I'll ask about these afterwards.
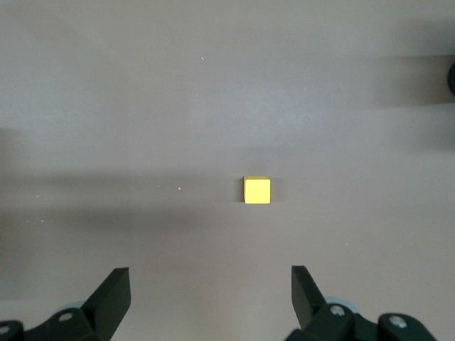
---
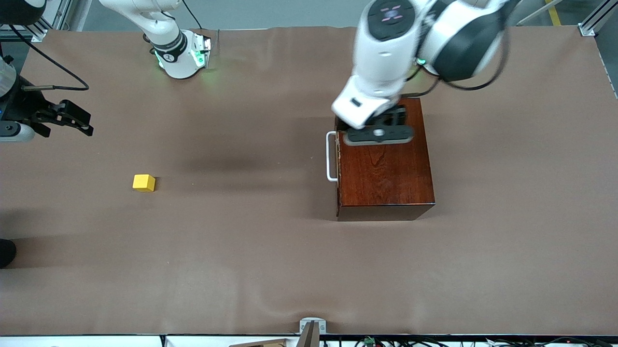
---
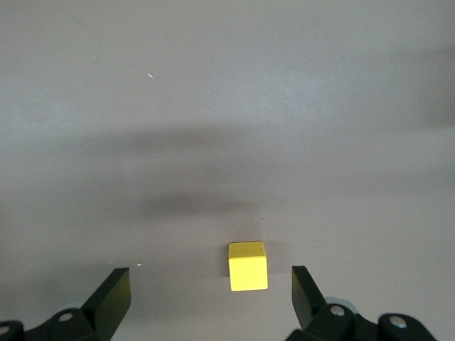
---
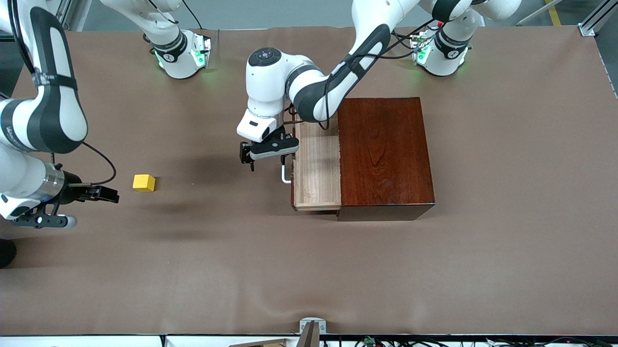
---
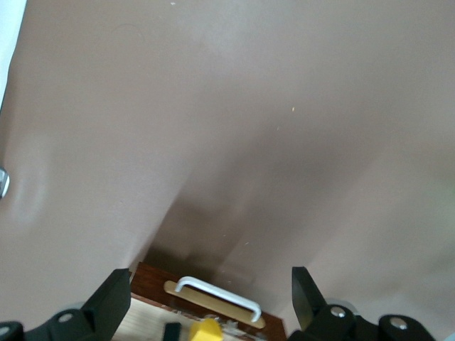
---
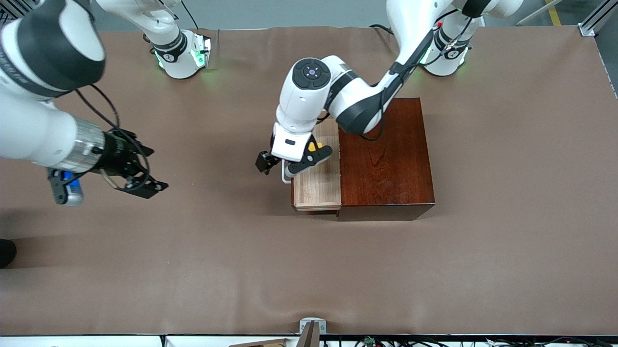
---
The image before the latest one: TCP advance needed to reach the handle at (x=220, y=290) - 32.2 cm
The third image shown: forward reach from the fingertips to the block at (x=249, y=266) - 19.3 cm
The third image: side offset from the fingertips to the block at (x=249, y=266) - 3.9 cm to the right
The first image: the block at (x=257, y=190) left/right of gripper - Right
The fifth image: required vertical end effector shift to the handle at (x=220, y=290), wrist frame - 19.9 cm down
